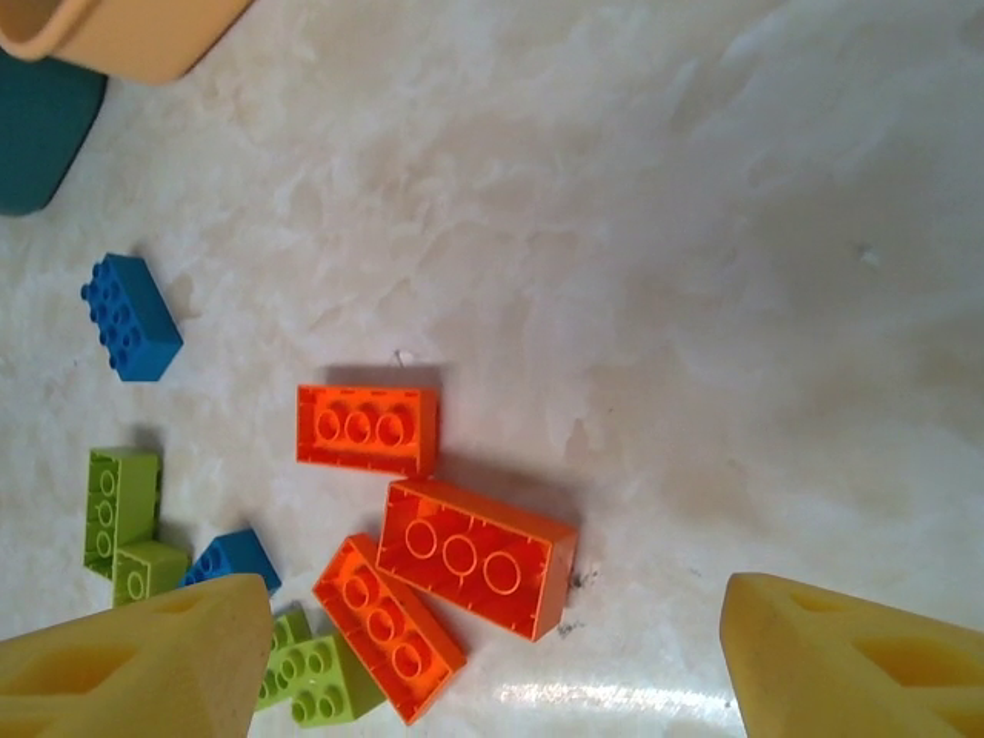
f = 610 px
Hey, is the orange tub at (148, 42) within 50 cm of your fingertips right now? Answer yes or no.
Yes.
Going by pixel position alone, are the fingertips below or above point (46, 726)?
Above.
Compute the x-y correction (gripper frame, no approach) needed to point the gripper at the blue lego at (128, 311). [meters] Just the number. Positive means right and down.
-0.183, 0.030
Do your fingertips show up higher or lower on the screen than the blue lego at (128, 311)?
Lower.
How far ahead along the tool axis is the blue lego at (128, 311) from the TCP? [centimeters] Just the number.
21.9
